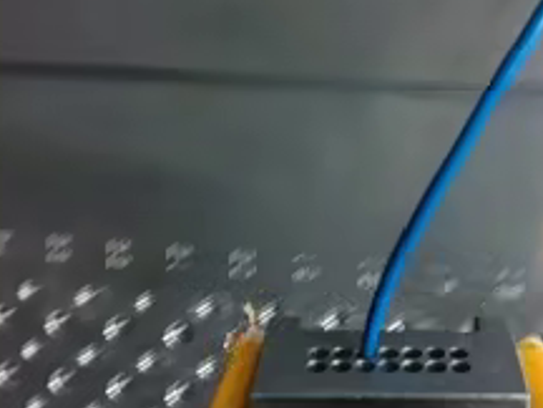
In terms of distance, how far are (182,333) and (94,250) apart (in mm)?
38

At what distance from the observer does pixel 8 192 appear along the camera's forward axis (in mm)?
252

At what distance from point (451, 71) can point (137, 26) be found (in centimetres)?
9.2

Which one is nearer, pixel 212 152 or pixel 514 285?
pixel 514 285

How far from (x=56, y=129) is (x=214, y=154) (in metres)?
0.051

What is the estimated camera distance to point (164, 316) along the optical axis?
242mm

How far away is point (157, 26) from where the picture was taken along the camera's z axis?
0.748ft

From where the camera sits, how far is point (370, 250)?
8.56 inches

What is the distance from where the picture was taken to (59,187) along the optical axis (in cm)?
24.6

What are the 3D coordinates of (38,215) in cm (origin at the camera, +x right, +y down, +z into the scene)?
(-7.2, 0.4, 25.0)

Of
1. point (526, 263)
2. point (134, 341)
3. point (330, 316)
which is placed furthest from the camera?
point (134, 341)

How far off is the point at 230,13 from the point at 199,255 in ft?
0.233

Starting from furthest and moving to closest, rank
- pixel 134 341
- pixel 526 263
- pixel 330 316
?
pixel 134 341
pixel 330 316
pixel 526 263

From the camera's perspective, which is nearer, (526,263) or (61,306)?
(526,263)

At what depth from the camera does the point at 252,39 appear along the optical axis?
0.219 metres

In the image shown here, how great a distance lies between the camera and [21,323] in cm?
25.8

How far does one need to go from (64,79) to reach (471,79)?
0.396 feet

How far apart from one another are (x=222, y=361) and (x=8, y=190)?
0.086 meters

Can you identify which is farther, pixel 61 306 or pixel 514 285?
pixel 61 306

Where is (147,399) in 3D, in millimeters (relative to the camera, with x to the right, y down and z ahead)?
(-40, 63, 248)

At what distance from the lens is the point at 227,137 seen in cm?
22.6

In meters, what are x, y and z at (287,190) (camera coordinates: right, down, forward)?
(0.005, -0.004, 0.223)

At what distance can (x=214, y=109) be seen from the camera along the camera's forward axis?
0.742ft
